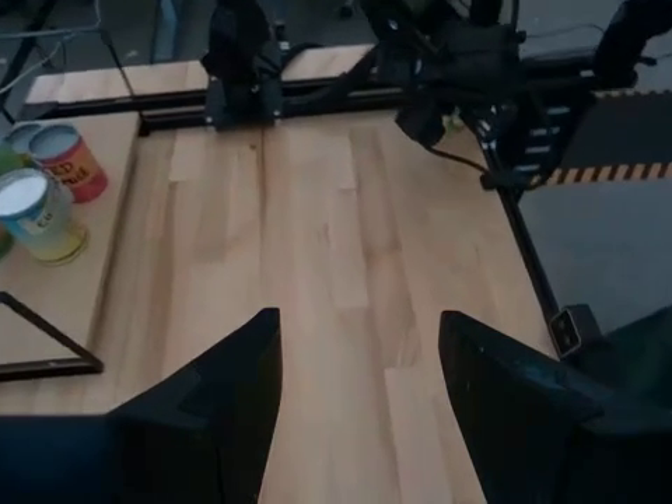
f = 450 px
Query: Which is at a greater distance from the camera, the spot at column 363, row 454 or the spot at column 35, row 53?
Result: spot at column 35, row 53
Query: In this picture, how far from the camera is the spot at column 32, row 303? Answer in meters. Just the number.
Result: 0.518
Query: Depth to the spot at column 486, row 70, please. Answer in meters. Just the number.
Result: 0.478
